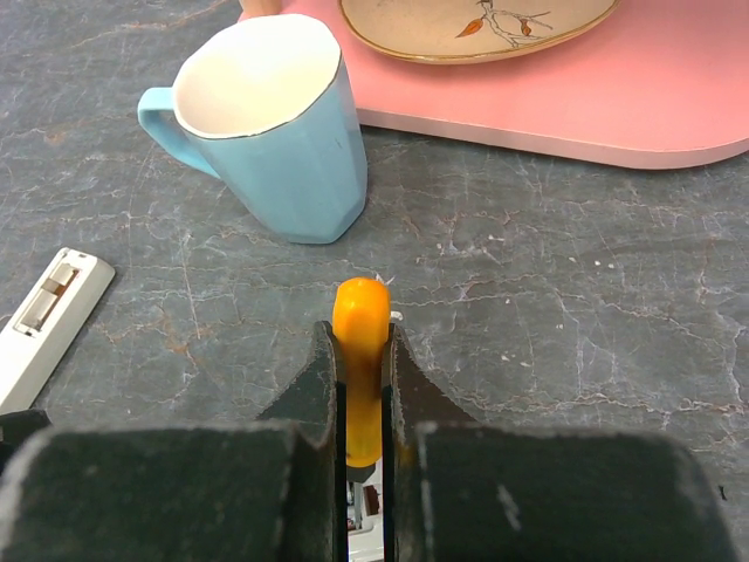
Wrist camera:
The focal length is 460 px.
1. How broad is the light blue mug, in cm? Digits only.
10.8
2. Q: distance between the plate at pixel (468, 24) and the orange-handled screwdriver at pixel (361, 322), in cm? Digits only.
27.1
